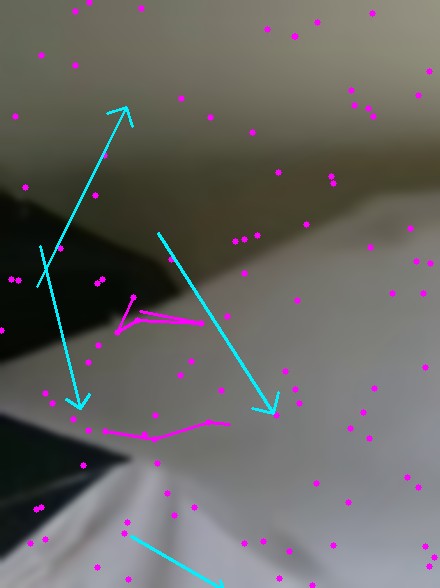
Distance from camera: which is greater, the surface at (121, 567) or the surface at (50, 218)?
surface at (121, 567)

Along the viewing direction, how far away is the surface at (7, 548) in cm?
6.7

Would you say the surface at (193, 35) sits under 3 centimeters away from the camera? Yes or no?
No

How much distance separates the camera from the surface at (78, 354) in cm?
7.0

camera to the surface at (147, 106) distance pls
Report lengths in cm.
8.5

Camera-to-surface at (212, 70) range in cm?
8.5

